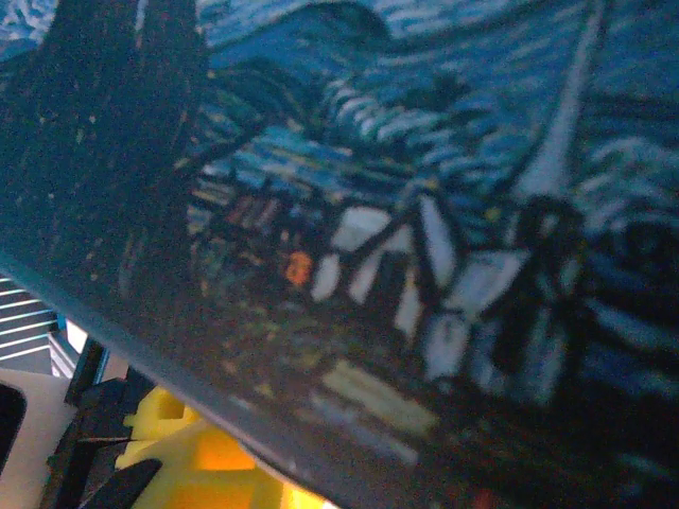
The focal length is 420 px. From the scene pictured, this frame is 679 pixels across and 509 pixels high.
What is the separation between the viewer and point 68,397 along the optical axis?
13.7cm

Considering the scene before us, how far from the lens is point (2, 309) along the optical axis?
20.92 inches

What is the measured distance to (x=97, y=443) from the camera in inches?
4.91
